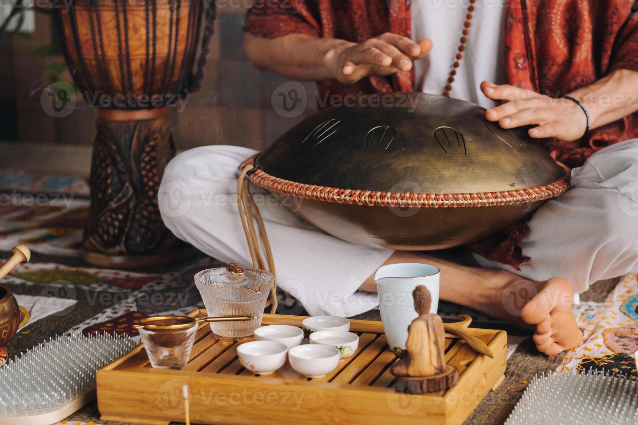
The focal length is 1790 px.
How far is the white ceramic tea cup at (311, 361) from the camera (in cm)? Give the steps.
Endpoints: (288, 360), (340, 360)
True size ≈ 6.4 cm
Size in the image = 340 - 288 = 52 px
Depth = focal length * true size / size in the image = 1790 * 6.4 / 52 = 220.3 cm
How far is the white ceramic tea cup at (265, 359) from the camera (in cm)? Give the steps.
Endpoints: (237, 353), (287, 353)
True size ≈ 6.3 cm
Size in the image = 287 - 237 = 50 px
Depth = focal length * true size / size in the image = 1790 * 6.3 / 50 = 225.5 cm
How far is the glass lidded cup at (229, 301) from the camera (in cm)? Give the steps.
Endpoints: (194, 281), (274, 281)
True size ≈ 10.6 cm
Size in the image = 274 - 194 = 80 px
Depth = focal length * true size / size in the image = 1790 * 10.6 / 80 = 237.2 cm
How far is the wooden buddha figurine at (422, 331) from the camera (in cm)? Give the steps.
Endpoints: (425, 286), (399, 376)
True size ≈ 11.5 cm
Size in the image = sqrt((425 - 399)^2 + (376 - 286)^2) = 94 px
Depth = focal length * true size / size in the image = 1790 * 11.5 / 94 = 219.0 cm
